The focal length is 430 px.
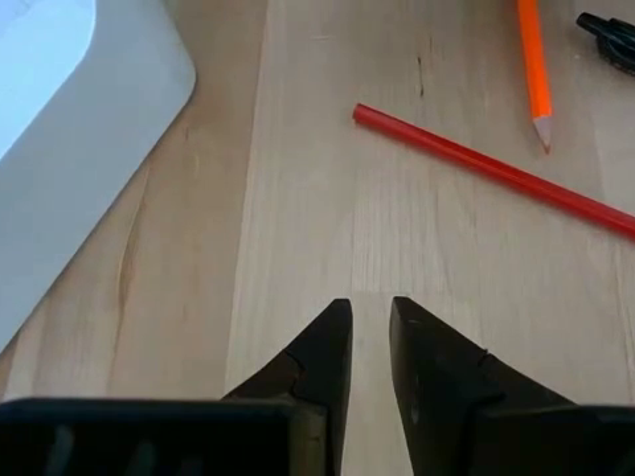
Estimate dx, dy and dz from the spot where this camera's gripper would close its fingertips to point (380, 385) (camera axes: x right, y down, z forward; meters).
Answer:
(0.008, 0.032, 0.042)

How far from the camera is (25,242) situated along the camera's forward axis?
0.165 m

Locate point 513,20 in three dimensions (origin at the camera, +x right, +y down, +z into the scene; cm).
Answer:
(8.6, -9.6, 18.5)

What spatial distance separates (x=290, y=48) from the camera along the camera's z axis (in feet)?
0.667

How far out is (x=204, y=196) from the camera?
0.616ft

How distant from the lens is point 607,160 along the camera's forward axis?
0.158 meters

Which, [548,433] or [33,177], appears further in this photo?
[33,177]

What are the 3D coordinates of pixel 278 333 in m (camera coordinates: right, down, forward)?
(-0.015, 0.036, 0.163)

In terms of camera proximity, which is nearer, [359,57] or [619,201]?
[619,201]

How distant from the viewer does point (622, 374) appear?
13.6cm

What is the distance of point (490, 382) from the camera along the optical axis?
0.062 meters

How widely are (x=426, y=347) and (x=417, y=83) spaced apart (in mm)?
141

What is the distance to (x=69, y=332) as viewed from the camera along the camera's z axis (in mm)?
180

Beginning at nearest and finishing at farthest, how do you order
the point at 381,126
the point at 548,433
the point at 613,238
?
the point at 548,433
the point at 613,238
the point at 381,126

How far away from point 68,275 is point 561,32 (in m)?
0.237

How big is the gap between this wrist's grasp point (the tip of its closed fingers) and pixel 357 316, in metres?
0.051

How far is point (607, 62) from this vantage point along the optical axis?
17.0 cm

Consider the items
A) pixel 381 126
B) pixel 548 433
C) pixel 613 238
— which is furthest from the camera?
pixel 381 126

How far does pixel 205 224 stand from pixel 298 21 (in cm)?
10.8

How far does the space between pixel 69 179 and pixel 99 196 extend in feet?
0.062

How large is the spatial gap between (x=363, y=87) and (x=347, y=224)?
64 millimetres

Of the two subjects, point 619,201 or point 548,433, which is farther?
point 619,201

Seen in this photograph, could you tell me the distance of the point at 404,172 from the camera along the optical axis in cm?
17.3

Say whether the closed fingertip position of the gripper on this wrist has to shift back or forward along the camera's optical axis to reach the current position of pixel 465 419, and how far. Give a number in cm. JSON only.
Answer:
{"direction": "back", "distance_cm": 4.8}

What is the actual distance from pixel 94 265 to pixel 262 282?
7.7 centimetres

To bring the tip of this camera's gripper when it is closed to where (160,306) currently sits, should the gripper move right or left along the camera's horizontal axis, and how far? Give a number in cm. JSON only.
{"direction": "left", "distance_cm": 7.8}

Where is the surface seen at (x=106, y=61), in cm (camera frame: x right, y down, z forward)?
(-7.6, -6.3, 15.6)
